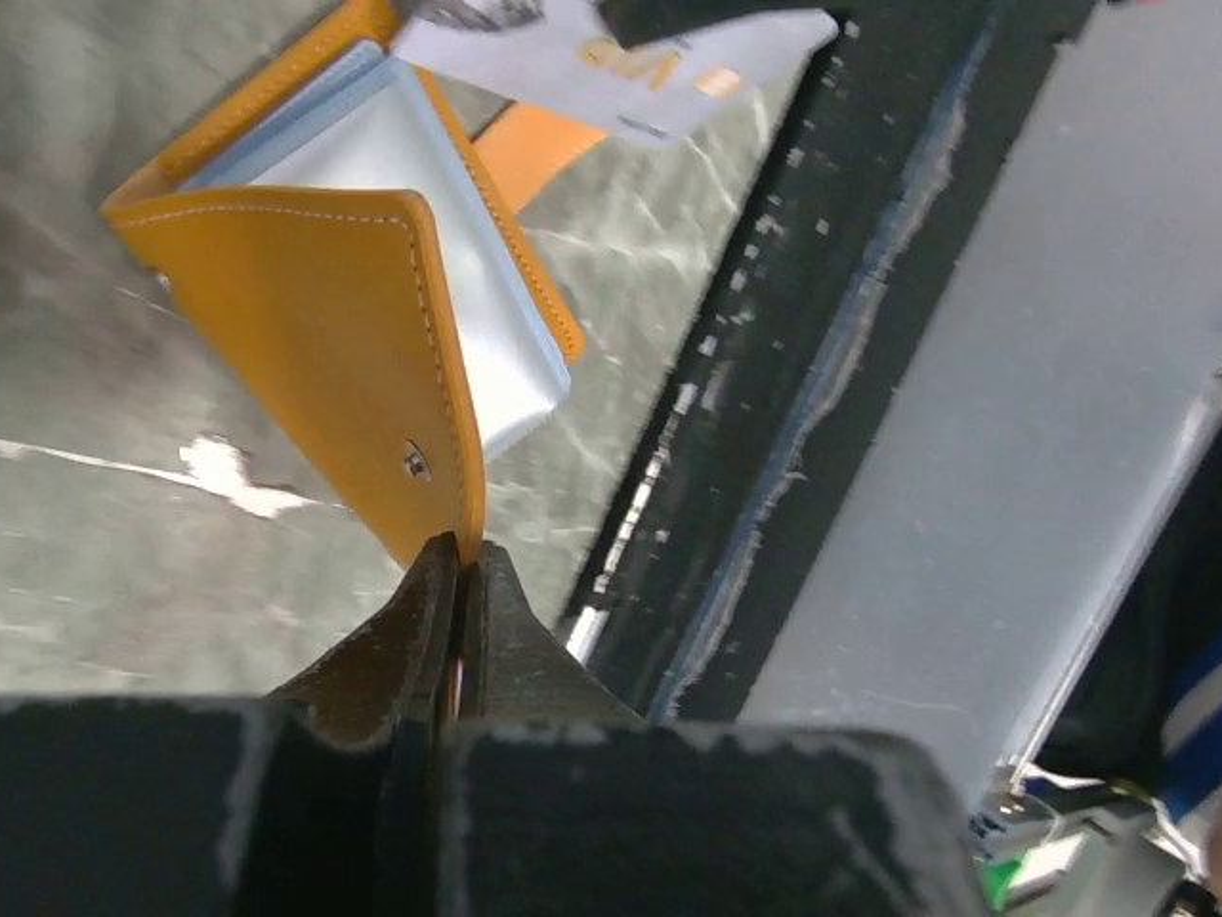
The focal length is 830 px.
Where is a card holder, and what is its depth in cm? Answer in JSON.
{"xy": [310, 272], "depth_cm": 13.0}
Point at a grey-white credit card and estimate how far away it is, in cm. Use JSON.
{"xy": [529, 48], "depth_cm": 17.3}
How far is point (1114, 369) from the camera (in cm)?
46.5
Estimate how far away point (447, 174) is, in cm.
18.5
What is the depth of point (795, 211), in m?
0.269
